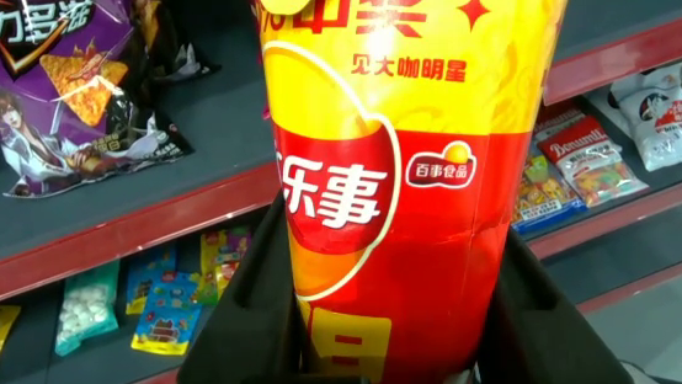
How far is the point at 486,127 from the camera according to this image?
0.06m

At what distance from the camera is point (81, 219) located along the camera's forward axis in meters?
0.40

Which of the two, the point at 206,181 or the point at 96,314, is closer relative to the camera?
the point at 206,181

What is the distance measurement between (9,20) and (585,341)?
0.51 metres

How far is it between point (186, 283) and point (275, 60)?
0.81 metres

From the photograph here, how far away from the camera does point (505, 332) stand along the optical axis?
0.243 feet

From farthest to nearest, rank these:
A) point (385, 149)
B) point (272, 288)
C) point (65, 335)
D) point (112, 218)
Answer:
point (65, 335), point (112, 218), point (272, 288), point (385, 149)

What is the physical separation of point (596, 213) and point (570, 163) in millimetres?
107

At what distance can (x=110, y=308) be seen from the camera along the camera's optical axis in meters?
0.79

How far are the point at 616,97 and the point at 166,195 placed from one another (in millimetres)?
867

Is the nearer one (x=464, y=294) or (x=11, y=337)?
(x=464, y=294)

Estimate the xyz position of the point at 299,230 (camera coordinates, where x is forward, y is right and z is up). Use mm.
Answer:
(71, -7, -7)

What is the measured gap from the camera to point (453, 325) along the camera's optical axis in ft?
0.24

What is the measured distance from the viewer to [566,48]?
14.98 inches

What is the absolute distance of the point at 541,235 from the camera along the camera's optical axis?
2.340ft

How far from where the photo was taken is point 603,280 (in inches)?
36.85

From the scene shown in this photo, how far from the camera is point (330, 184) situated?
0.07 meters

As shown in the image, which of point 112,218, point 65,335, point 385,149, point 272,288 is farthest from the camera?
point 65,335

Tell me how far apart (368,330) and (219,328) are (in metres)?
0.03

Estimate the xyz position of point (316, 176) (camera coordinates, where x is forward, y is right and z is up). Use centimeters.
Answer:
(6.5, -0.4, 0.3)

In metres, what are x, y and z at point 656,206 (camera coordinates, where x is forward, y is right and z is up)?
(0.736, 0.610, -0.027)

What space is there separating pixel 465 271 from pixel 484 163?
0.065 ft

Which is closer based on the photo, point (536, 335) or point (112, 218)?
point (536, 335)
